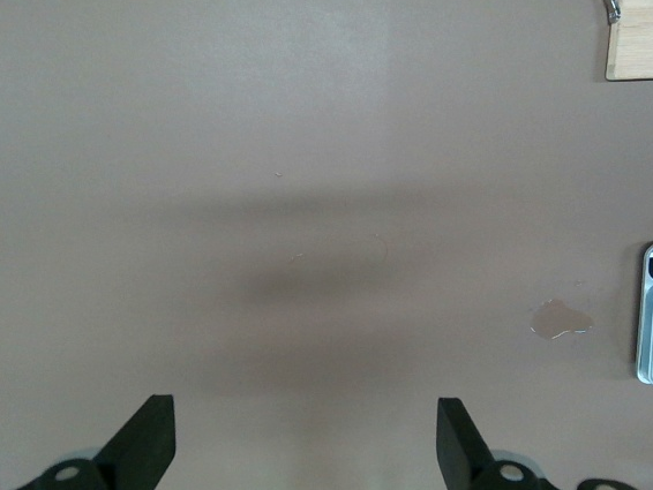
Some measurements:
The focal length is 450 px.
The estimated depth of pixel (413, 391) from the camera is 611 mm.
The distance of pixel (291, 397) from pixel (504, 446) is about 321 mm.
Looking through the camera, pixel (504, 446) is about 644 mm away.
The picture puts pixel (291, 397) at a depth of 606 mm.
